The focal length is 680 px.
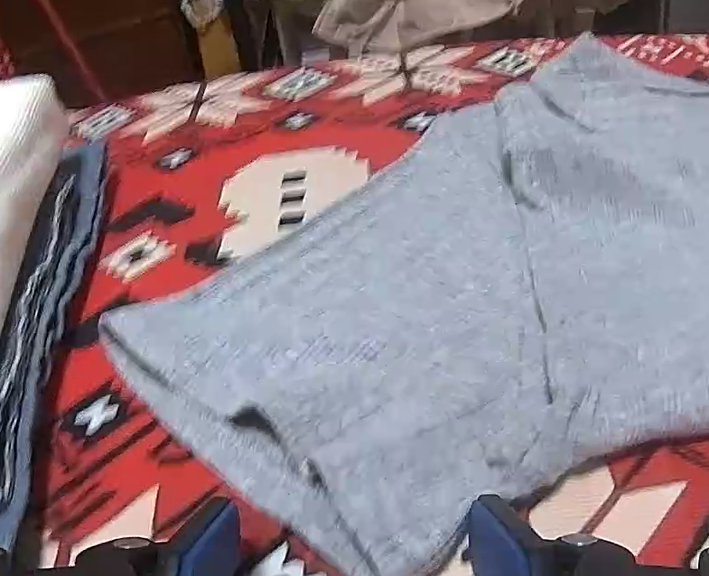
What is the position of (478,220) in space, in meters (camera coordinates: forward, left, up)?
(0.262, -0.049, 0.027)

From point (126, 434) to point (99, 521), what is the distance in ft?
0.108

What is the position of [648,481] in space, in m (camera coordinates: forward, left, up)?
(0.168, -0.082, -0.052)

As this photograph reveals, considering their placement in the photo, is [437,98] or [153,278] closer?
[153,278]

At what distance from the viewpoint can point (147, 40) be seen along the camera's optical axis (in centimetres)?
151.2

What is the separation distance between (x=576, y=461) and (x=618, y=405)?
25 mm

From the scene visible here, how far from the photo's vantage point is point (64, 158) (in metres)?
0.317

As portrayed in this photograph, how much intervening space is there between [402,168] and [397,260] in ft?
0.216

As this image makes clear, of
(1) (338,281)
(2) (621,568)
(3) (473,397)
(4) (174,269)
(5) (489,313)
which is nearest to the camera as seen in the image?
(2) (621,568)

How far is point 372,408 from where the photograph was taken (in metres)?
0.192

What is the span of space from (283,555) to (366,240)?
0.133 meters

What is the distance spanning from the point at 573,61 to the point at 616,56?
0.027 metres

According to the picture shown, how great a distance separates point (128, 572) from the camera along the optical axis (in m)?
0.088

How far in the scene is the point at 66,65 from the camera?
1.517m

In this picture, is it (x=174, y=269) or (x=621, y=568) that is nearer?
(x=621, y=568)

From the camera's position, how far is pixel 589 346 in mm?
203

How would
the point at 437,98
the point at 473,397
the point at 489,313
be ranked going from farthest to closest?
the point at 437,98
the point at 489,313
the point at 473,397

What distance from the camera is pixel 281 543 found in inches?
6.66

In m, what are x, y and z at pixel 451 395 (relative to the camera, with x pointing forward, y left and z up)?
(0.194, -0.028, -0.031)

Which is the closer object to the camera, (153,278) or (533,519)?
(533,519)

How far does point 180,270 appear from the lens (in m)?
0.272

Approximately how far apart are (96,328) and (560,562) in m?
0.205

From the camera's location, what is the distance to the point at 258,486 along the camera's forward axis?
0.593ft
